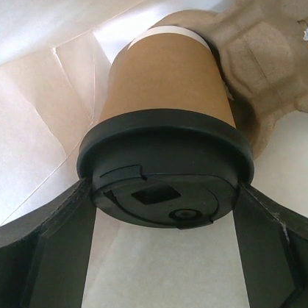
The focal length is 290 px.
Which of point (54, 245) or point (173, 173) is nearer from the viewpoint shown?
point (54, 245)

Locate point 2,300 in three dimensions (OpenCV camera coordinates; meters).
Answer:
(-0.033, 0.032, 0.065)

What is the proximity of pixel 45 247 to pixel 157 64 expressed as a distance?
11.3 centimetres

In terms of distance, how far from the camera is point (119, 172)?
12.6 centimetres

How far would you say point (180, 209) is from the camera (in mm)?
147

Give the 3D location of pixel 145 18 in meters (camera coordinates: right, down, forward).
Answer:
(-0.006, -0.100, 0.213)

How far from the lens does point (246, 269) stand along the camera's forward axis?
0.114m

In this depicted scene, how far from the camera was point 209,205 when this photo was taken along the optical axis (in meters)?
0.142

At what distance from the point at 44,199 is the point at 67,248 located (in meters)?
0.114

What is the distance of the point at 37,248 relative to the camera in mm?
77

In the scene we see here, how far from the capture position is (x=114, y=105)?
0.499 feet

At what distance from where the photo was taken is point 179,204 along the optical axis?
143mm

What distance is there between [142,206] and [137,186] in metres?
0.020

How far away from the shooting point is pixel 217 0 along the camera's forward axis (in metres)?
0.191

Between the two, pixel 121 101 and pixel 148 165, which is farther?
pixel 121 101

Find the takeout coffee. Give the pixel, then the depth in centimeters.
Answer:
(165, 82), 14.9 centimeters

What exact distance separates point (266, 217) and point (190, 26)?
0.482ft

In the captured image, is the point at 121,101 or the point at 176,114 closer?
the point at 176,114
